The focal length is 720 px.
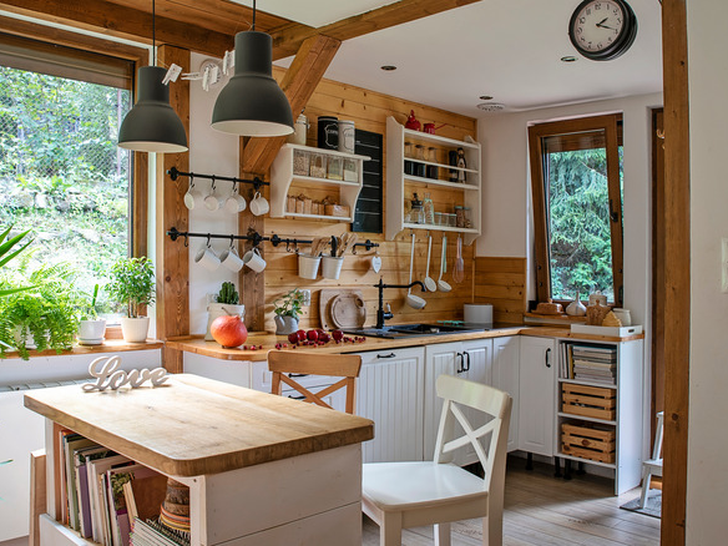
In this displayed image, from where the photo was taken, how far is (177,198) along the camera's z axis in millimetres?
3637

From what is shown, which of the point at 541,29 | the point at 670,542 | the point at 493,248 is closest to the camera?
the point at 670,542

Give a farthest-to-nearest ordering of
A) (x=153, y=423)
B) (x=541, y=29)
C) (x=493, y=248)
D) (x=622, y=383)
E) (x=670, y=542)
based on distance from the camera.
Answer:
(x=493, y=248)
(x=622, y=383)
(x=541, y=29)
(x=670, y=542)
(x=153, y=423)

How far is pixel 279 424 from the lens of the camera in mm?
1893

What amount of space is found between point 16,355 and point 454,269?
3.14 metres

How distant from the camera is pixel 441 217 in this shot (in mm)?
5091

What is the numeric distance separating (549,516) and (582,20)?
2461 mm

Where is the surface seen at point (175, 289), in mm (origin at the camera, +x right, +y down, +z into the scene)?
(-973, 87, 3652)

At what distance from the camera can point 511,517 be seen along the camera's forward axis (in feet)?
12.3

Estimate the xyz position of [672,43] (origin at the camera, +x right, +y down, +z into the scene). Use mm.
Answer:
(947, -707, 2247)

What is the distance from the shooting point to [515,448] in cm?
468

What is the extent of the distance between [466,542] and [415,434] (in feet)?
2.47

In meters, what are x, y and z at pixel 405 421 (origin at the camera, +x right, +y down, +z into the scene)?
(0.23, 0.82, 3.96)

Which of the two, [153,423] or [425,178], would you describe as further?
[425,178]

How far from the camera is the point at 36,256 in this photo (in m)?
3.31

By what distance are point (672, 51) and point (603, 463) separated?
9.32ft

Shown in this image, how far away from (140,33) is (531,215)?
303 cm

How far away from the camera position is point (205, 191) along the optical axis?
379 cm

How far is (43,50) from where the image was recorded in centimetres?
333

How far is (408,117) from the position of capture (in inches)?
193

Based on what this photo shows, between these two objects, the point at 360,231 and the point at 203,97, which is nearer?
the point at 203,97

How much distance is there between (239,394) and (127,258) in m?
1.54

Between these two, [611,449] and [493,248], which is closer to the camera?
[611,449]
